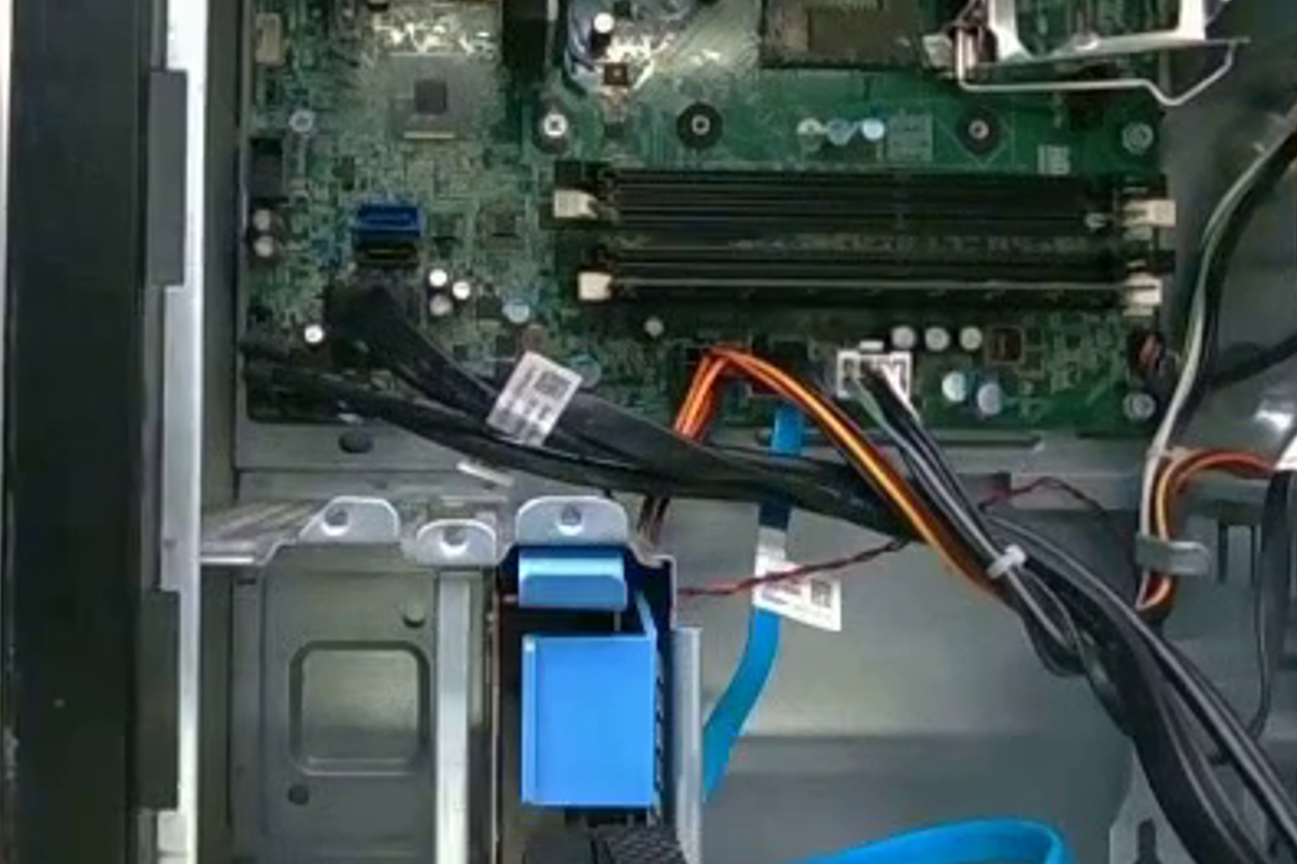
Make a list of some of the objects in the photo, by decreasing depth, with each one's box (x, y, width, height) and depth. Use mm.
black RAM slot: [604, 197, 506, 43]; 336 mm
black RAM slot: [584, 246, 539, 63]; 331 mm
blue plastic latch: [522, 634, 138, 174]; 202 mm
blue plastic latch: [516, 549, 114, 65]; 196 mm

